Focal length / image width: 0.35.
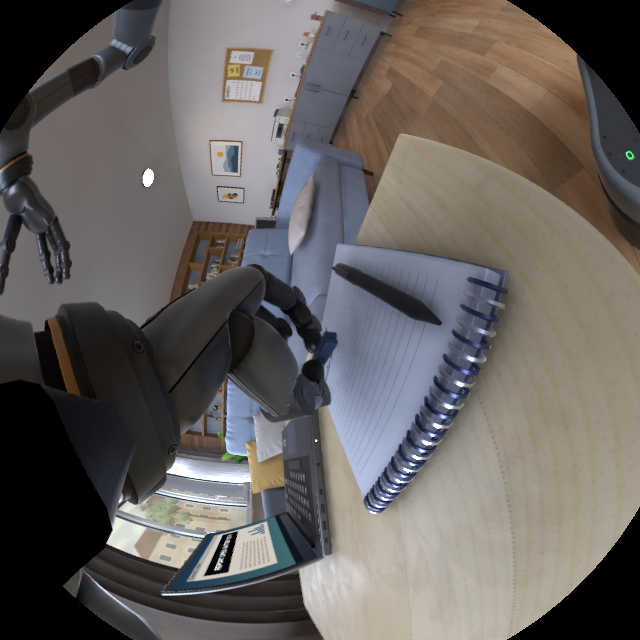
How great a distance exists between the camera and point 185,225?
4.15m

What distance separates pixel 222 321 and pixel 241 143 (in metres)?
4.20

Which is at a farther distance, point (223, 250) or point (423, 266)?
point (223, 250)

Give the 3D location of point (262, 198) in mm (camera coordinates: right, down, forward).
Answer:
(-1221, -2580, 4156)

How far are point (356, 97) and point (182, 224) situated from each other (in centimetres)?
417.7

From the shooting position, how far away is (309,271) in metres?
1.13

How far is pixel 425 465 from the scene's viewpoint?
93 mm

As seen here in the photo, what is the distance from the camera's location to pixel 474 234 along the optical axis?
81mm

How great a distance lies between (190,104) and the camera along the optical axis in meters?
1.82

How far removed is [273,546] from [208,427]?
15.266ft

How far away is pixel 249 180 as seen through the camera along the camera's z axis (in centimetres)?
363.7

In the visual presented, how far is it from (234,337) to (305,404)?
0.05m

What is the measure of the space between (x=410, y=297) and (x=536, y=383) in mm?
67

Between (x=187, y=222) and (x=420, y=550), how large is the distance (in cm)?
574.4

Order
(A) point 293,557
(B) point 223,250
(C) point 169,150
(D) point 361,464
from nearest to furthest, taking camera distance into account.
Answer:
1. (D) point 361,464
2. (A) point 293,557
3. (C) point 169,150
4. (B) point 223,250

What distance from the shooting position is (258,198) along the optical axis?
163.24 inches

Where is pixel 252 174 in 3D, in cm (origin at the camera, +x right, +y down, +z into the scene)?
(-128.6, -277.2, 349.8)

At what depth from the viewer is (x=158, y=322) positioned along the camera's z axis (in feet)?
0.20

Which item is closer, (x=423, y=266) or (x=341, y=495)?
(x=423, y=266)

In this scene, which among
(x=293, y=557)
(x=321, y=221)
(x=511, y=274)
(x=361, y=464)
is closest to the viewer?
(x=511, y=274)

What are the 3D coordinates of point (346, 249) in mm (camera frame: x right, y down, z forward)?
(26, -68, 208)

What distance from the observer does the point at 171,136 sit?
221.2 centimetres

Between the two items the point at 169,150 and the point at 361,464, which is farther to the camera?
the point at 169,150
